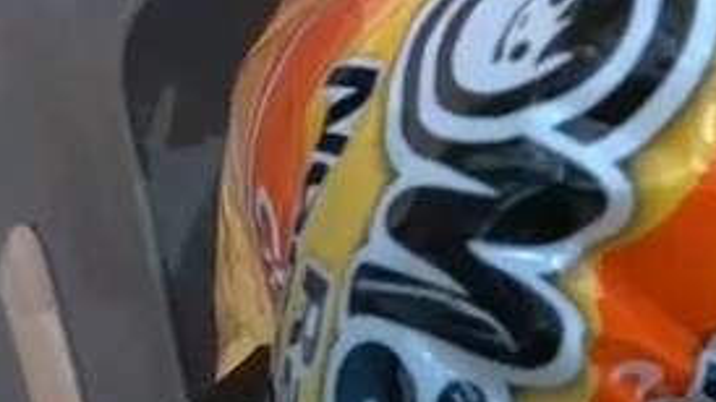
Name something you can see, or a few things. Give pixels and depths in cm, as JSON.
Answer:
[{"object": "dark grey tray", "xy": [56, 160], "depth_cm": 17.4}]

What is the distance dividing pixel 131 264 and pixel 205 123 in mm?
35

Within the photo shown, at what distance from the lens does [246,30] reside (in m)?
0.169

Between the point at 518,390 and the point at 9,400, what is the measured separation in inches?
6.41

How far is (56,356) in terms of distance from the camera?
18.7 centimetres

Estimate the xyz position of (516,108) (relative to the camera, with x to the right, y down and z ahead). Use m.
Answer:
(0.011, -0.007, 0.062)

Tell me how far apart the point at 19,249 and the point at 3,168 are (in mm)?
18

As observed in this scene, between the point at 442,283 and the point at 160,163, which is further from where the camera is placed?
the point at 160,163

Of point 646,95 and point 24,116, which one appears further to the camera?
point 24,116

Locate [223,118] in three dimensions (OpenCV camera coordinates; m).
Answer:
(-0.028, -0.017, 0.174)

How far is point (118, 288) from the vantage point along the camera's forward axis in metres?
0.184

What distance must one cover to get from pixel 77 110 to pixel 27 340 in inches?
2.11

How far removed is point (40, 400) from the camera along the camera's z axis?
0.624ft

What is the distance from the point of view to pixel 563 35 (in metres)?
0.063

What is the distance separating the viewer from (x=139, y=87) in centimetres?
17.1

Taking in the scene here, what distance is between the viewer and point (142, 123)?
0.174 m

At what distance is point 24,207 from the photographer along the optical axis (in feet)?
0.580
